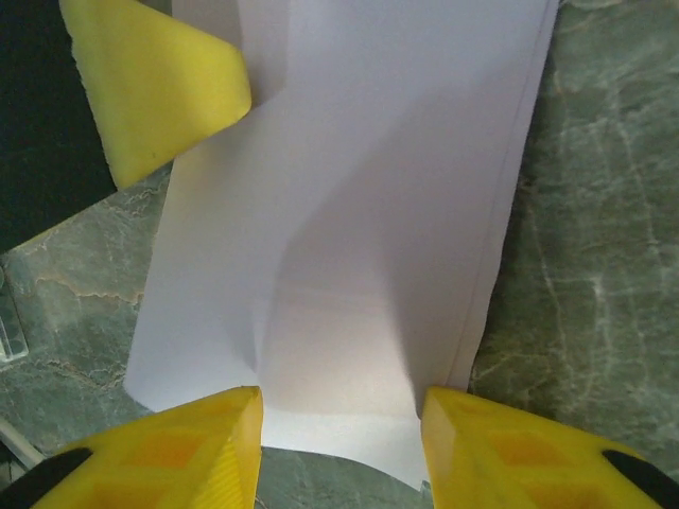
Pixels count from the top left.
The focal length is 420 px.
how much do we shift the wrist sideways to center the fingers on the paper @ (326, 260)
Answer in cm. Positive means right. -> -0.5
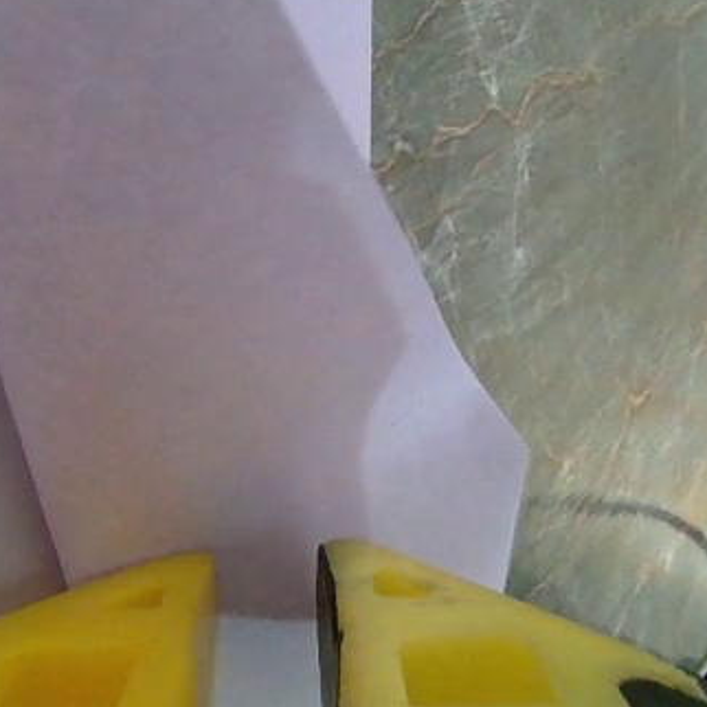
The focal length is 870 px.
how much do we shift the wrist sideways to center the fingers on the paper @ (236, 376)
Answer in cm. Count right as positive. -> -0.4
